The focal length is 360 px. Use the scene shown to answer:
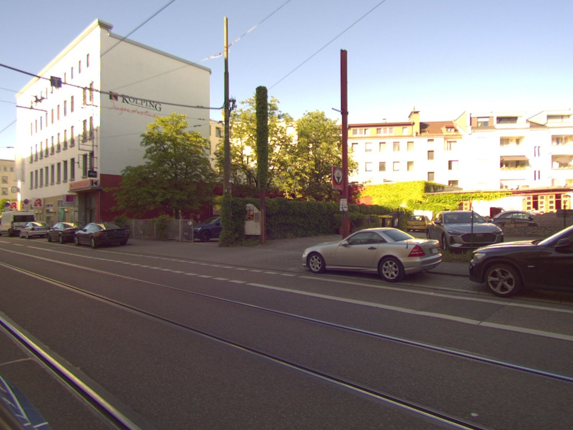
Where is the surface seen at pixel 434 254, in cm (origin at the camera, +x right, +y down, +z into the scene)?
(368, 97, 889)

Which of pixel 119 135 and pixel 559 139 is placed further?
pixel 559 139

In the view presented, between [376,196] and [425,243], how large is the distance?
1306 inches

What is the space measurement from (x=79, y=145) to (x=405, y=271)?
35.3m

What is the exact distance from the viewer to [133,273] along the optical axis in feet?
35.1

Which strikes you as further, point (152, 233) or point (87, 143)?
point (87, 143)

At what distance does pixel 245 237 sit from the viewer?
63.2 ft

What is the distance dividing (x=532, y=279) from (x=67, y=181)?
40193mm

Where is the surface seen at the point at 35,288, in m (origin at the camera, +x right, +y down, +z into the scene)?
(-5.55, 1.59, 8.24)

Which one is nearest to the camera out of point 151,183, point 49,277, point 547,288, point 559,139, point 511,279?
point 547,288

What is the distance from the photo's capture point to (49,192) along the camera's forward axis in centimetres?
4084

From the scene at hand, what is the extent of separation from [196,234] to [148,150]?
1557 cm

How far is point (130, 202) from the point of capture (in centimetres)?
3315

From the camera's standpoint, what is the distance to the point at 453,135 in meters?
55.2

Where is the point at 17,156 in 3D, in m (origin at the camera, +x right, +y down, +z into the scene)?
(-34.64, -7.38, 48.00)

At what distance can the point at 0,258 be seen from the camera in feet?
51.3

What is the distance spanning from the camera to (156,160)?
94.7 ft

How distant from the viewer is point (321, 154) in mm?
39582

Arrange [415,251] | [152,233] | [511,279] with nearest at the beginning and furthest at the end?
[511,279], [415,251], [152,233]

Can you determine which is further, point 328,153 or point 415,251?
point 328,153

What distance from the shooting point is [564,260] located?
21.0ft

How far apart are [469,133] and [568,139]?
14.5 meters

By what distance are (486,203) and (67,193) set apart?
40829 mm
